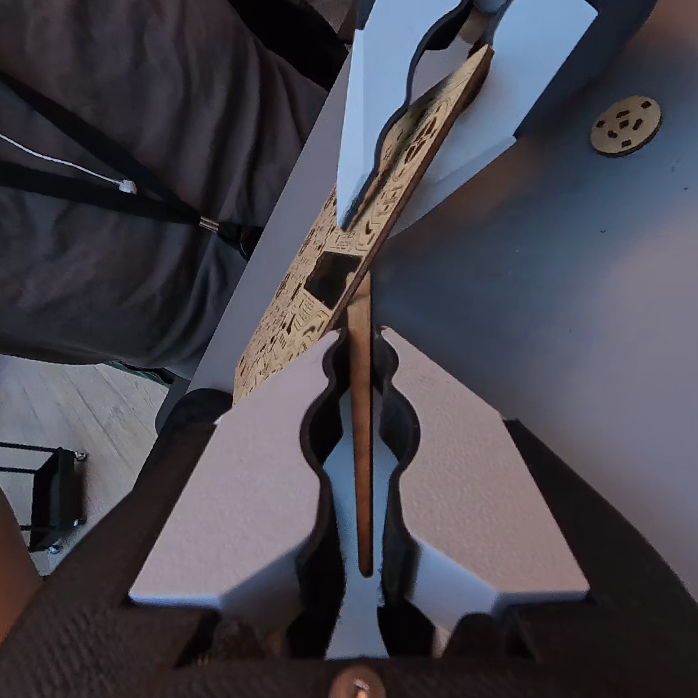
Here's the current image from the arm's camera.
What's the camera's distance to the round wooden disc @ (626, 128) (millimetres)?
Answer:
194 millimetres
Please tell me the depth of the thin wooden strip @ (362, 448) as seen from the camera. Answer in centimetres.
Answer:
13.9 centimetres
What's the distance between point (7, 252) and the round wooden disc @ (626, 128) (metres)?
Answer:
0.374 metres
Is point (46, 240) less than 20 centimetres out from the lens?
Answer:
No
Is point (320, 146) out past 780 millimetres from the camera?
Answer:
No
